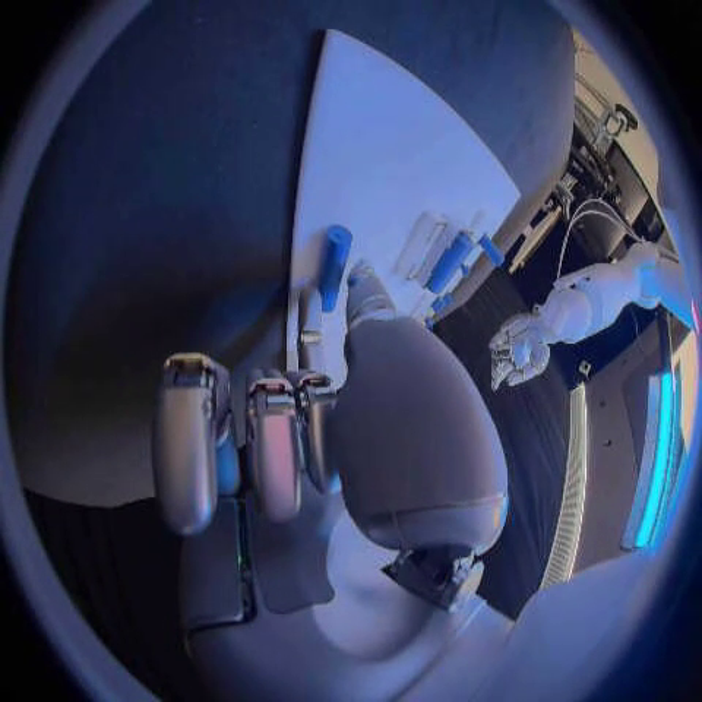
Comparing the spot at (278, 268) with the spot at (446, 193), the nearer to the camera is the spot at (278, 268).
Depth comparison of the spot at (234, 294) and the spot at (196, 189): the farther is the spot at (234, 294).
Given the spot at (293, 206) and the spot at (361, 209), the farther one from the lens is the spot at (361, 209).
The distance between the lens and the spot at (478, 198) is 6.4 inches.
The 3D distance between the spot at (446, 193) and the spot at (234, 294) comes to 6.7 inches.
